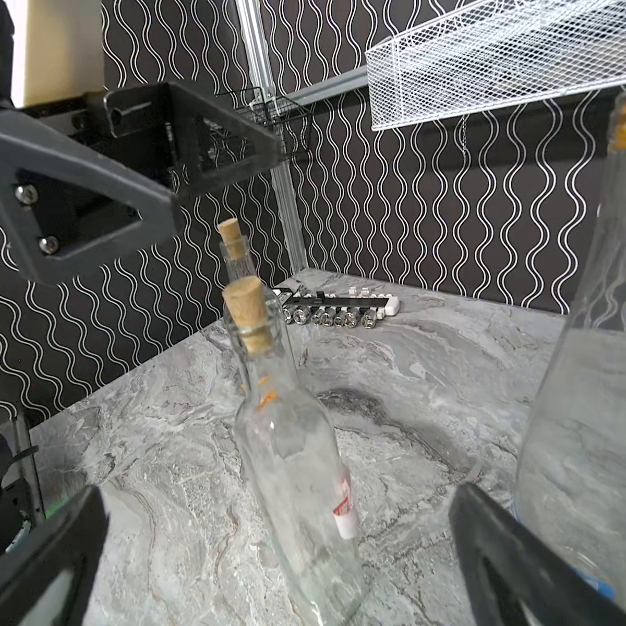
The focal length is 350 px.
**side-to-side offset of the cork at 243,294 from fingertips**
left 2.1 cm

**How far should I advance the hand so its fingertips are level with the tall corked bottle at 608,440?**
6.6 cm

**Approach-axis distance from fingertips to the cork at 243,294, please.**
10.1 cm

**What lateral correction lines the TCP up with the tall corked bottle at 608,440?**
right 16.1 cm

